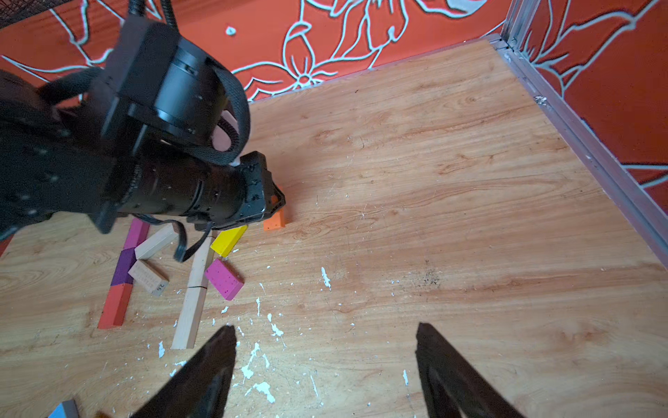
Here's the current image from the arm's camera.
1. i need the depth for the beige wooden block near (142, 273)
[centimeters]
39.4
